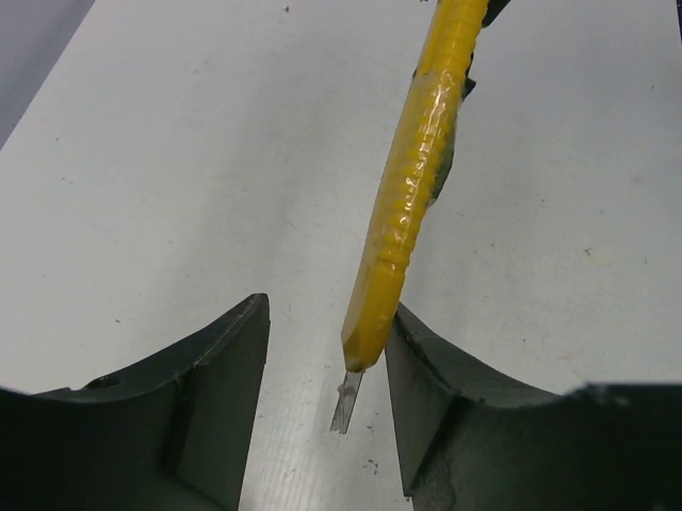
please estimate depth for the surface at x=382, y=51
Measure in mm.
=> 475
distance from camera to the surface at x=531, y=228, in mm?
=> 382
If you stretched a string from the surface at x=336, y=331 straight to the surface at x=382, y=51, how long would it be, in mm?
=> 327
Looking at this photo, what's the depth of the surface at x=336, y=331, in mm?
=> 349
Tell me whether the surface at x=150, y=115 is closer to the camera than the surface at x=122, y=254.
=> Nope.
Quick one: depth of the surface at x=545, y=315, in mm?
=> 350
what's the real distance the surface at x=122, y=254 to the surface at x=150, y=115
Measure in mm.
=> 163
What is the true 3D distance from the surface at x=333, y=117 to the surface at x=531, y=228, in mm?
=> 226
